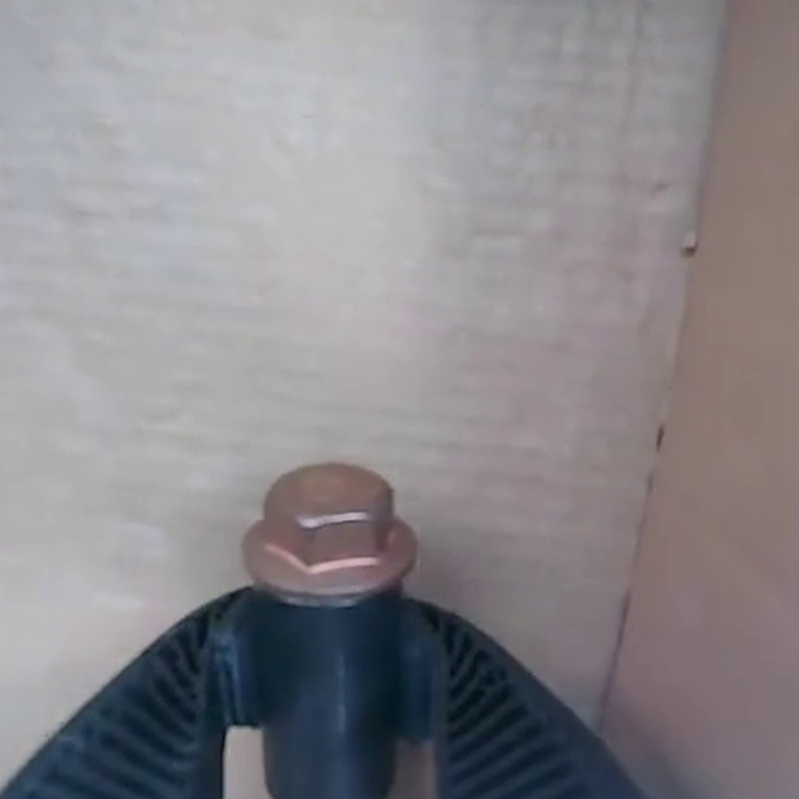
<question>What width must the gripper clear to close on the copper bolt (metres)?</question>
<answer>0.020</answer>
<question>The copper bolt at (x=327, y=538) is how far from the black sleeve at (x=327, y=720) (metres)?</question>
<answer>0.024</answer>
<question>Could you estimate how far the copper bolt is from the camera (metres)?</question>
<answer>0.104</answer>
